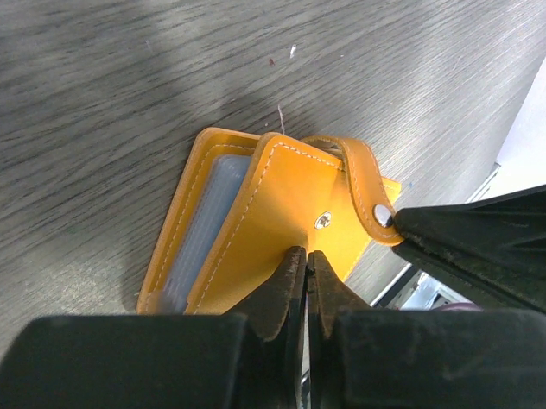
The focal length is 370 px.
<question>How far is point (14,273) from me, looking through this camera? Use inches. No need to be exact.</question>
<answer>4 inches</answer>
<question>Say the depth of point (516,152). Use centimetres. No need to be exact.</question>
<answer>47 centimetres</answer>
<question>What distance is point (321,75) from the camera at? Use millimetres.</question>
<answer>131 millimetres</answer>
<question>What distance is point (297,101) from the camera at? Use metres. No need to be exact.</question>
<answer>0.13 metres</answer>
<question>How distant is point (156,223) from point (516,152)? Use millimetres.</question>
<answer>517 millimetres</answer>
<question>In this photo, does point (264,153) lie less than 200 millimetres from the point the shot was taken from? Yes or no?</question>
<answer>Yes</answer>
